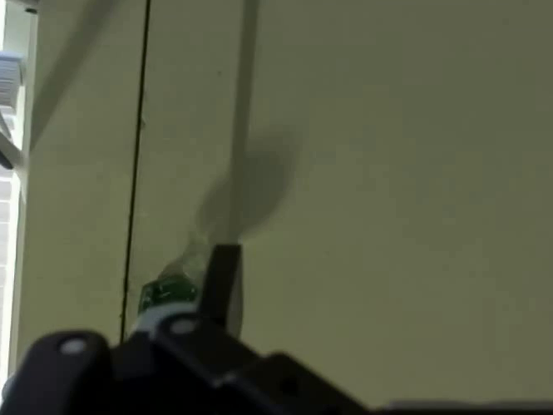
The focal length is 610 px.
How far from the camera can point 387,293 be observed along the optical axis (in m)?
0.303

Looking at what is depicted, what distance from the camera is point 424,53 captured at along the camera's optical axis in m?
0.288

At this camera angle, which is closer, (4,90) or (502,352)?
(502,352)

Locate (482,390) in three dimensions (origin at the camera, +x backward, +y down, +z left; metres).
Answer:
(-0.320, 0.096, -0.109)

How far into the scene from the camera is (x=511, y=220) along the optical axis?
0.308 meters

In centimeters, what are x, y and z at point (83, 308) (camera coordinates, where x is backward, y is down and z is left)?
(-27.2, 4.5, 8.5)

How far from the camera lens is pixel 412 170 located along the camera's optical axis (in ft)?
0.971

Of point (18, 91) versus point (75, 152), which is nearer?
point (75, 152)

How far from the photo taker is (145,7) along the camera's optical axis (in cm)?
26.1

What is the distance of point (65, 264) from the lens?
0.268 m

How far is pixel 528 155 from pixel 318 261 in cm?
11.9

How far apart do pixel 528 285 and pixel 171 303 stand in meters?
0.182

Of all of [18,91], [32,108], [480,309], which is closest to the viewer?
[32,108]

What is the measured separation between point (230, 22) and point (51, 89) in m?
0.082

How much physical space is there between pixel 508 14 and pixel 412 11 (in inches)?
1.93

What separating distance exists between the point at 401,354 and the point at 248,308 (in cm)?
8.3

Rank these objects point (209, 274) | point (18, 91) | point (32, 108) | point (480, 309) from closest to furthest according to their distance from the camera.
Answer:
point (209, 274) < point (32, 108) < point (480, 309) < point (18, 91)

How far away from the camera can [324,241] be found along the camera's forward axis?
0.962 feet

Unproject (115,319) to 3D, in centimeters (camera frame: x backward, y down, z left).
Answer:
(-27.6, 5.0, 7.2)

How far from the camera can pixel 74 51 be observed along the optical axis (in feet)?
0.845

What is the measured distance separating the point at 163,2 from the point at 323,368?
7.37 inches

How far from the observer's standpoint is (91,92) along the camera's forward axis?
0.261 metres

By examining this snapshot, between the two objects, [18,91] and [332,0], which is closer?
[332,0]
